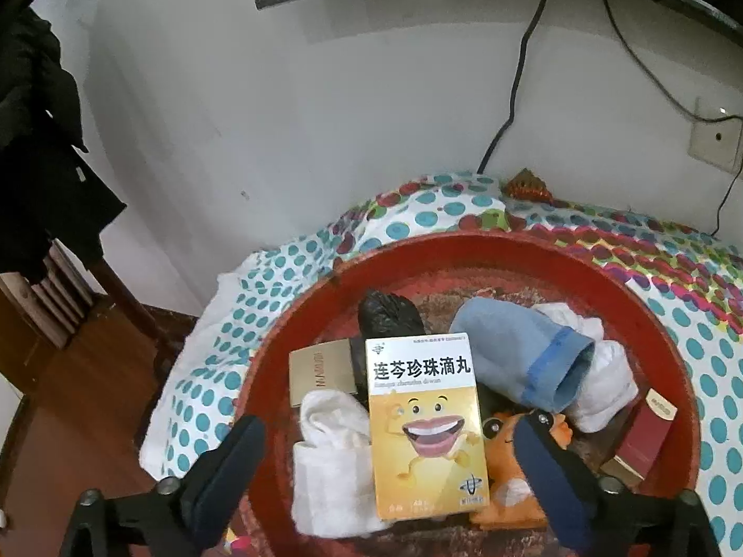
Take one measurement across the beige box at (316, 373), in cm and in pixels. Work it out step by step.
True size ≈ 4.4 cm
Edges: (288, 379), (353, 366)
Size in pixels = sqrt((353 - 288)^2 + (379 - 366)^2) = 66 px
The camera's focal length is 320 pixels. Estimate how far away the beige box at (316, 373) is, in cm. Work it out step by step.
Depth = focal length * true size / size in pixels = 320 * 4.4 / 66 = 21.3 cm
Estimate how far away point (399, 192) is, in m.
0.382
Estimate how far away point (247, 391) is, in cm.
21.1
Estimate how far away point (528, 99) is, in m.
0.292
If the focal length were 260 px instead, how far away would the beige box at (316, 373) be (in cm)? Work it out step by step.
Depth = focal length * true size / size in pixels = 260 * 4.4 / 66 = 17.3 cm
